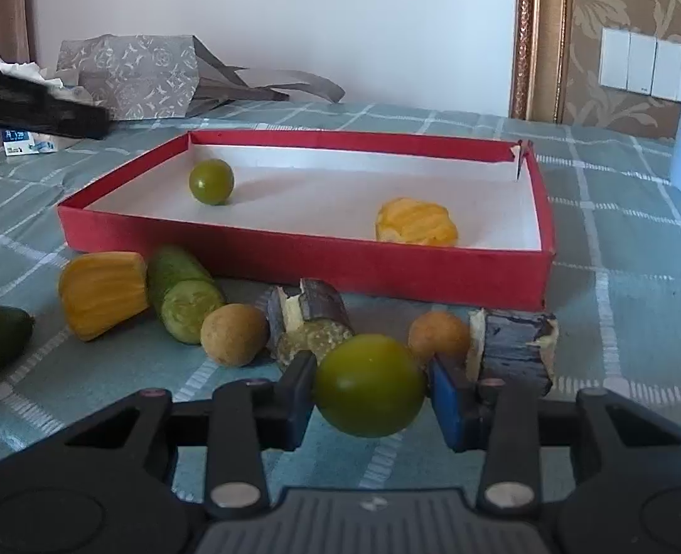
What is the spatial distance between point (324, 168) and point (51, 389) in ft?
0.953

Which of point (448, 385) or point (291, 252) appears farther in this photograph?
point (291, 252)

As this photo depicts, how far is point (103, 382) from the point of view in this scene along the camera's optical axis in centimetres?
19.7

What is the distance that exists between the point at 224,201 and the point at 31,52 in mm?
1207

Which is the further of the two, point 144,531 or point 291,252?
point 291,252

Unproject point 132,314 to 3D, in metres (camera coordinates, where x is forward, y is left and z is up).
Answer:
(0.227, 0.109, -0.020)

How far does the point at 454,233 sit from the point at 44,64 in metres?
1.324

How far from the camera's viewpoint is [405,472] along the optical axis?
0.519 ft

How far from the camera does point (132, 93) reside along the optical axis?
59.8 centimetres

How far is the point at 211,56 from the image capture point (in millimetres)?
592

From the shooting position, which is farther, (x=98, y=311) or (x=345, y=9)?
(x=345, y=9)

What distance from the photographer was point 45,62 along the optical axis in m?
1.035

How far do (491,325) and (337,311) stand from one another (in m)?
0.062

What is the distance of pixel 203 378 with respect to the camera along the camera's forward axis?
20.2 centimetres

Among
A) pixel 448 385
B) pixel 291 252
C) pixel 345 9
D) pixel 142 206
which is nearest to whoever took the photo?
pixel 448 385

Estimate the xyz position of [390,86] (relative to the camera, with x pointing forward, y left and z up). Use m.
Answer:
(0.787, -0.087, 0.340)

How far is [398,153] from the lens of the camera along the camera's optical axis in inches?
15.33

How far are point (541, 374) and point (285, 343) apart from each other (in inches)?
3.94

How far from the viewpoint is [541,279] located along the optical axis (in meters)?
0.213

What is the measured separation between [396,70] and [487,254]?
659 millimetres

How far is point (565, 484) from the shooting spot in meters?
0.138

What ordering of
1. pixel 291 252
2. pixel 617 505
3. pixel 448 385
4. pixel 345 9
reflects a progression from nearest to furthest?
pixel 617 505, pixel 448 385, pixel 291 252, pixel 345 9

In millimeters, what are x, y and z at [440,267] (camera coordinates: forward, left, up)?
(223, -48, 4)
